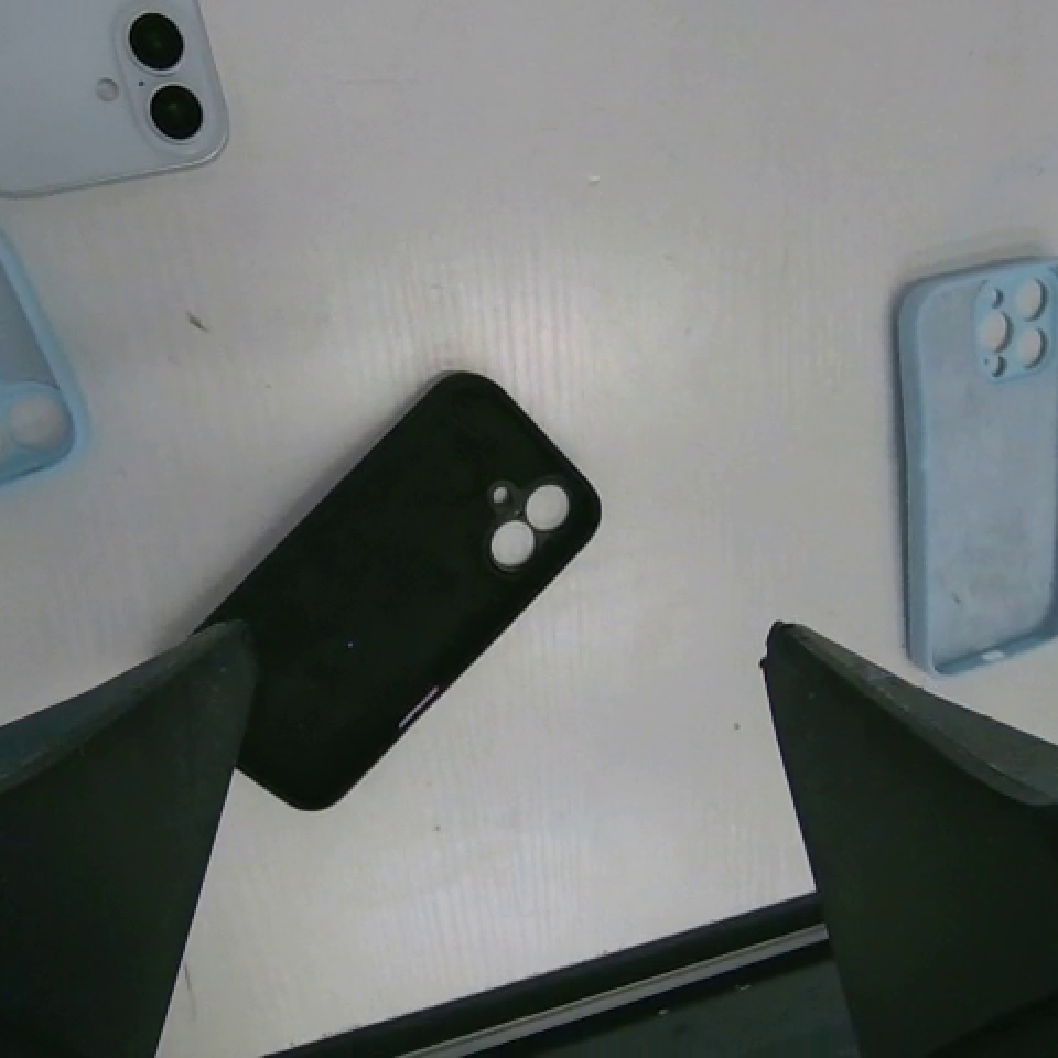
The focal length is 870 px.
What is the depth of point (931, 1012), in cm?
9.1
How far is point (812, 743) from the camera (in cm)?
12.6
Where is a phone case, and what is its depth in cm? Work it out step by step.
Location: (988, 336)
Edges: (991, 267), (991, 662)
Size in pixels = 662 − 267 = 395 px
True size ≈ 16.9 cm
Distance from the camera = focal length × true size ÷ size in pixels = 870 × 16.9 ÷ 395 = 37.2 cm
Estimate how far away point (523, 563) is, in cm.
30.4
